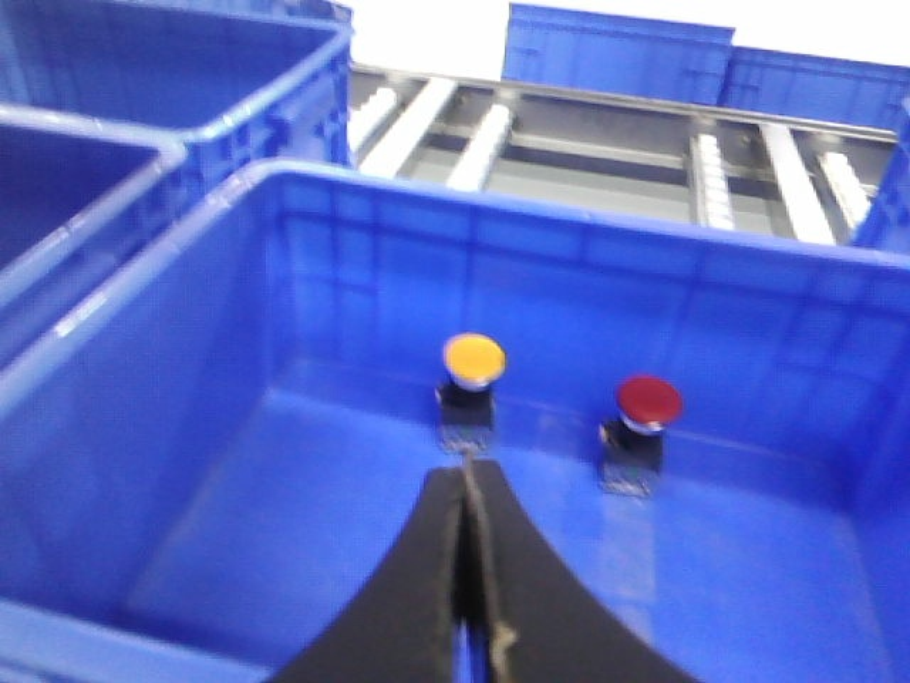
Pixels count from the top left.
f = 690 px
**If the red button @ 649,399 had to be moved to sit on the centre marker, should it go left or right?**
Left

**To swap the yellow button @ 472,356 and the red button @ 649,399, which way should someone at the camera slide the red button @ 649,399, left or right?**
Left

